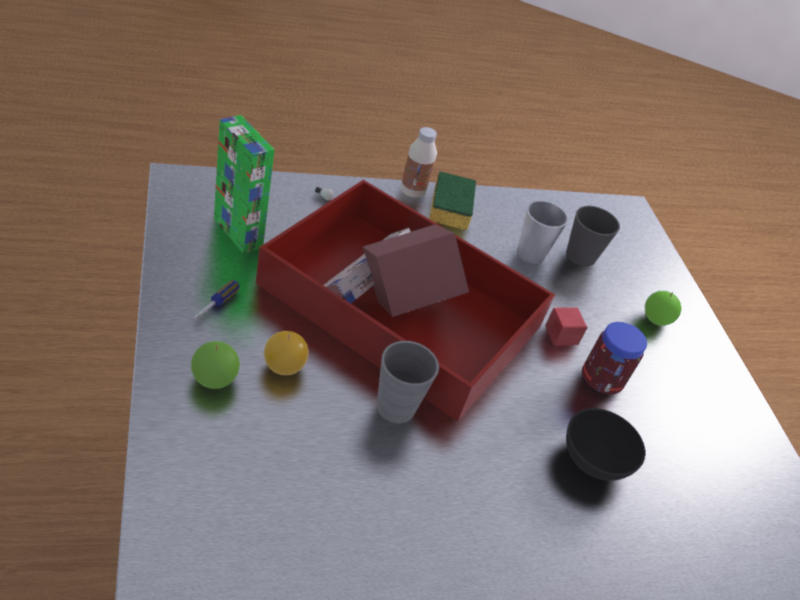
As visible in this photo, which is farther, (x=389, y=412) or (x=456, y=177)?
(x=456, y=177)

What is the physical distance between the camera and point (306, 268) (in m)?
1.30

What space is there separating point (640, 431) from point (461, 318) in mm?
319

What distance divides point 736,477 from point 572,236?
48.7 centimetres

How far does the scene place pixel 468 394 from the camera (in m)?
1.10

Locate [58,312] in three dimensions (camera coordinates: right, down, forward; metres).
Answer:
(-0.814, 0.030, 1.933)

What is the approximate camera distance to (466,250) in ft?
4.32

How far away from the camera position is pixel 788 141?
3367 millimetres

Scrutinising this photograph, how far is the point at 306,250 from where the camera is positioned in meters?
1.33

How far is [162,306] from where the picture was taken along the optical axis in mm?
1182

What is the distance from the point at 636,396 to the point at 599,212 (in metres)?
0.36

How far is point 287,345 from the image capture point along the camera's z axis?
1.10 m

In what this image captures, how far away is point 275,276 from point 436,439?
0.34m

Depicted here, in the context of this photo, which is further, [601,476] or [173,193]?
[173,193]

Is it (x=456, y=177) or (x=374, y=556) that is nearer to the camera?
(x=374, y=556)

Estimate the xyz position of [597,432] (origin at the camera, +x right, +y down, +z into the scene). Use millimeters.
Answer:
(283, 190, 1164)

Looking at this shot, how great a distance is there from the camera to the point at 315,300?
46.89 inches
